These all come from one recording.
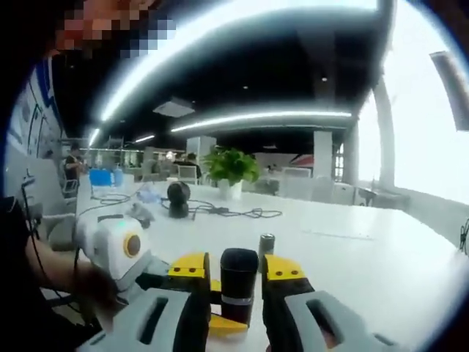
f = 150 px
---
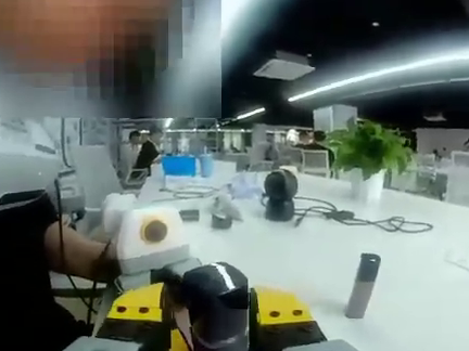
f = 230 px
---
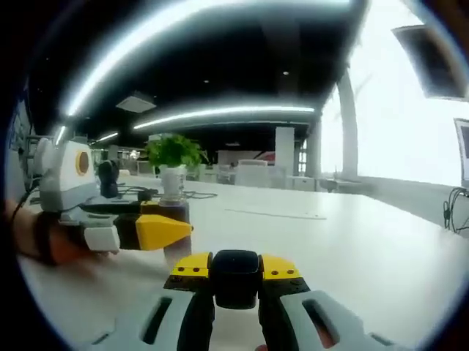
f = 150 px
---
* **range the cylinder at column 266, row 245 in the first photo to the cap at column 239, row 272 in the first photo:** 20.4 cm
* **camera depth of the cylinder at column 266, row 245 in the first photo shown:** 27.1 cm
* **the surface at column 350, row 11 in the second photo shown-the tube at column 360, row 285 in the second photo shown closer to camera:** the tube at column 360, row 285 in the second photo shown
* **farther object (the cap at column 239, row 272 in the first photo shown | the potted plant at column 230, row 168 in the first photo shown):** the potted plant
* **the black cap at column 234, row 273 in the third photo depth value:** 7.7 cm
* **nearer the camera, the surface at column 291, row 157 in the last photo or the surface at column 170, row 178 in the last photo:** the surface at column 170, row 178 in the last photo
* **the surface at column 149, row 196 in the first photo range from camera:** 68.9 cm
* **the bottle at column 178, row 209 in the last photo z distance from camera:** 13.9 cm
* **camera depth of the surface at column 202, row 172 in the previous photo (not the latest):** 149.4 cm
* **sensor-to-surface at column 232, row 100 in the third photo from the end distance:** 322.2 cm
